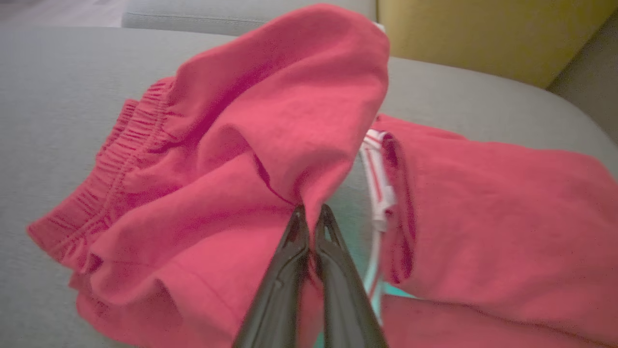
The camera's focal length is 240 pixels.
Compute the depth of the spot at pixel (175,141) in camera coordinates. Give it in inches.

The camera is 4.8in from the spot at pixel (175,141).

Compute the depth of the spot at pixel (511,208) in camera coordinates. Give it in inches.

The camera is 5.4in from the spot at pixel (511,208).

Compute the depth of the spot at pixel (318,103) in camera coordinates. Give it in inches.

The camera is 3.9in from the spot at pixel (318,103).

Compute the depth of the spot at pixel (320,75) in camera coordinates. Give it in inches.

The camera is 4.1in from the spot at pixel (320,75).

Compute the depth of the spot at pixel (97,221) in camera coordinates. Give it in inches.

The camera is 4.5in from the spot at pixel (97,221).

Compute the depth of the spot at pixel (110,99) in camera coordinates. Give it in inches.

The camera is 8.9in from the spot at pixel (110,99).

